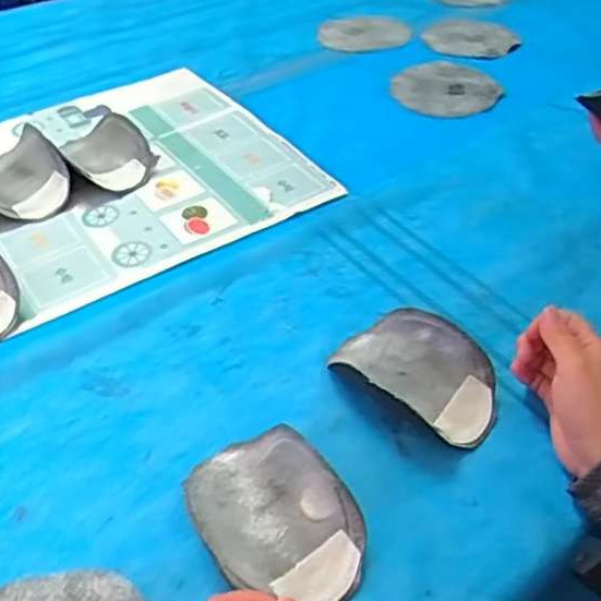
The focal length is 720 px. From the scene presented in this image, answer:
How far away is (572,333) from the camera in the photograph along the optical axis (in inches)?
21.56

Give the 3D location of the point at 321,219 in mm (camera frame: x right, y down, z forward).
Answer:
(23, -88, 783)

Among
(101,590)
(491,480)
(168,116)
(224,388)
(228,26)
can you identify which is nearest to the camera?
(101,590)

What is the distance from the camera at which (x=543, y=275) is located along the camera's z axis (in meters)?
0.71

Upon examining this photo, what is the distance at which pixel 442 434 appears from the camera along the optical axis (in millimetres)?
560

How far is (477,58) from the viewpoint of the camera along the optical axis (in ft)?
3.68

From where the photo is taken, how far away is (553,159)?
897 millimetres

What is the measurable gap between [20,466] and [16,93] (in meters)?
0.64

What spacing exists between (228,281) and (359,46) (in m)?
0.63

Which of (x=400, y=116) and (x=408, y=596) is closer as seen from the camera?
(x=408, y=596)

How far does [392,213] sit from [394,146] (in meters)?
0.15

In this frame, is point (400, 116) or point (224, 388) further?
point (400, 116)

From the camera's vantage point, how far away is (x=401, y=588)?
18.77 inches

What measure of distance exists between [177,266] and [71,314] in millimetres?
111

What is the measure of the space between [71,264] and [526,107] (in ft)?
2.15

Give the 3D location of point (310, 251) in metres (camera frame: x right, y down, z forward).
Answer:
(0.010, -0.051, 0.745)

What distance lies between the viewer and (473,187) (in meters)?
0.84

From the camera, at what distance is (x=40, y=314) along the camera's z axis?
2.251 ft

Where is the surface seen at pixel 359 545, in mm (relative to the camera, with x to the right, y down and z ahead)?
(39, 164, 484)

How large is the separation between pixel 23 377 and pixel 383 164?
47.9 centimetres

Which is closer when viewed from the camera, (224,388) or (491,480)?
(491,480)

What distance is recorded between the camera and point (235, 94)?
100.4cm

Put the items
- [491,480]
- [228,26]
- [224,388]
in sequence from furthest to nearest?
[228,26] → [224,388] → [491,480]
